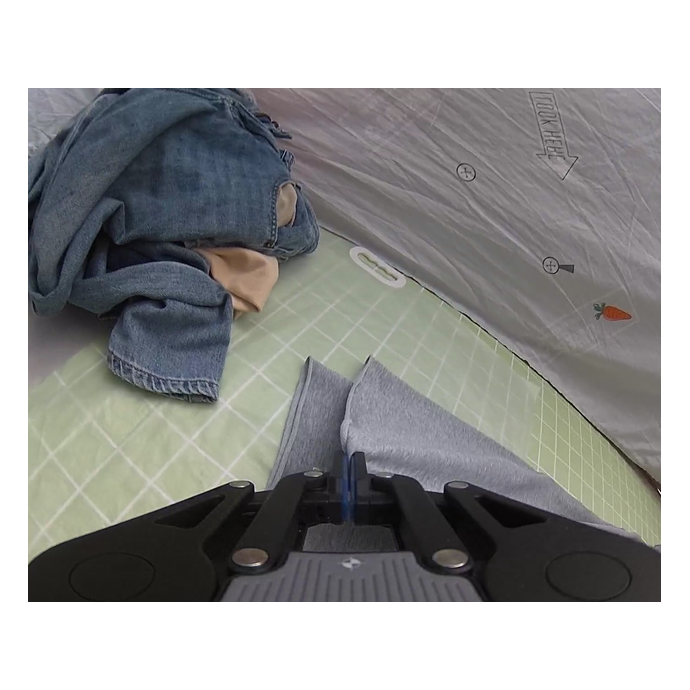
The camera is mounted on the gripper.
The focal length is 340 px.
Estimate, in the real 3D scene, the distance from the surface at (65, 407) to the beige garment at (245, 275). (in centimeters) 21.6
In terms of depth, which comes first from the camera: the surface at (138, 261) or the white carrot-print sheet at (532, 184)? surface at (138, 261)
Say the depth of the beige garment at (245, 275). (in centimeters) 33.2
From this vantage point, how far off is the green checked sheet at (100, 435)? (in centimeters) 20.6
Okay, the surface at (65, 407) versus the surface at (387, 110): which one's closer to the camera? surface at (65, 407)
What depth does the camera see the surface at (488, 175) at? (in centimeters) 42.4
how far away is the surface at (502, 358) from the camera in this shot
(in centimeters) 50.4
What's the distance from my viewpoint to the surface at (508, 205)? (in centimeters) 43.3
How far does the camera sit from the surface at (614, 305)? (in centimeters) 42.0
